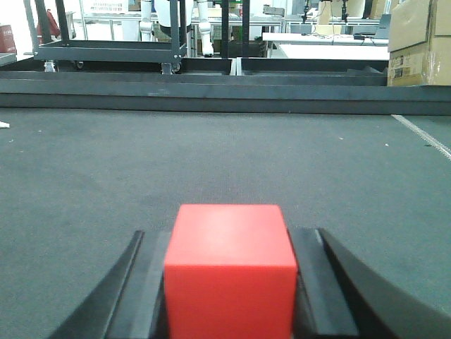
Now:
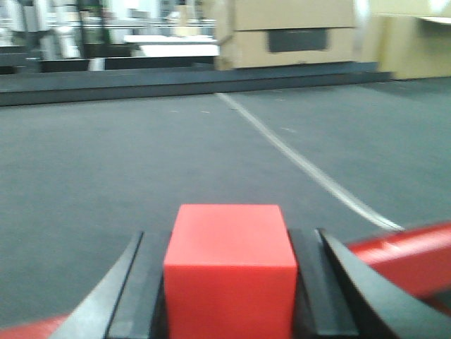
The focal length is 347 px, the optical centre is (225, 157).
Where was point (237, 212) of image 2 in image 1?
moved
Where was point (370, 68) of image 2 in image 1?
out of view
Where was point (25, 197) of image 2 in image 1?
hidden
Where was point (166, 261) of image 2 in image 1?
on the gripper
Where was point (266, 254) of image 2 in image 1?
moved
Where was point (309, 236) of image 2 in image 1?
on the gripper
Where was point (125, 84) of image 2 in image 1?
[280, 96]
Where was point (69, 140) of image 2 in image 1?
[222, 167]
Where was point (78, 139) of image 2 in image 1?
[233, 168]
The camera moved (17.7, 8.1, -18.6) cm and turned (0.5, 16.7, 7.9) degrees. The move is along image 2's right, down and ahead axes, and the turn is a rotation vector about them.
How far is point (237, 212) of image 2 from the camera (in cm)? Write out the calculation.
Match in image 1: it moved, so can't triangulate
Depth ≈ 11.3 cm
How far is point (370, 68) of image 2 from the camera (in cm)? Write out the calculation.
Match in image 1: out of view, so can't triangulate
Depth ≈ 136.9 cm
